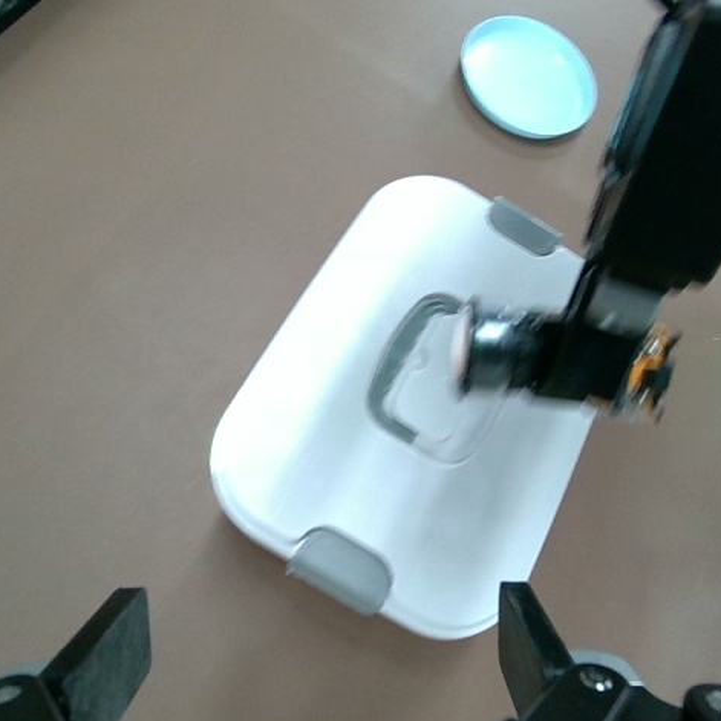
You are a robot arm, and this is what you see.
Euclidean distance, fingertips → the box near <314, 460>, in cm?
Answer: approximately 24 cm
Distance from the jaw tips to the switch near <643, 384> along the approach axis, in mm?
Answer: approximately 196 mm
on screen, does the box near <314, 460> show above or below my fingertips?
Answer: above
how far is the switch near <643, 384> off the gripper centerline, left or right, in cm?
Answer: 18 cm right
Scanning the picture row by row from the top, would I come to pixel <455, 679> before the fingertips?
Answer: no
